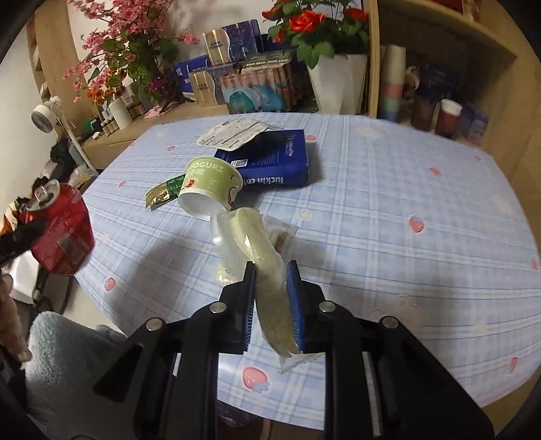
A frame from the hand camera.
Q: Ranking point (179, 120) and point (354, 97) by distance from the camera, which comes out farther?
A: point (179, 120)
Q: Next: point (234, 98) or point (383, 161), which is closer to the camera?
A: point (383, 161)
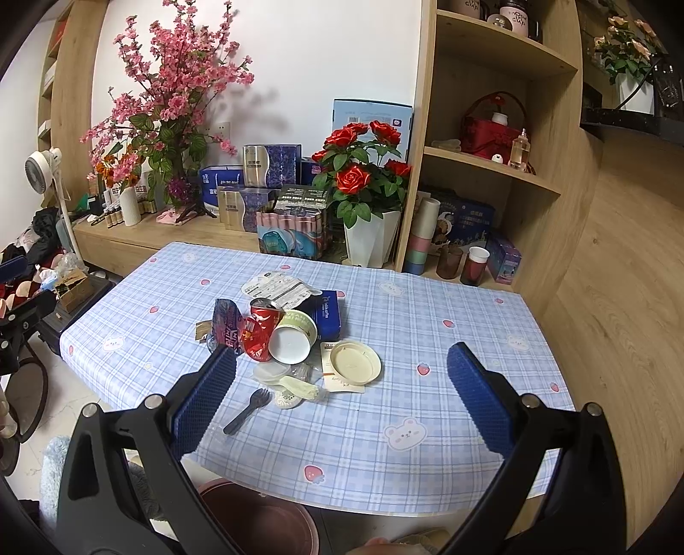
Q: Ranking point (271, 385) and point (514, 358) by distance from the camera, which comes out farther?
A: point (514, 358)
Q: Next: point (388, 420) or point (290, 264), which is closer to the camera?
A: point (388, 420)
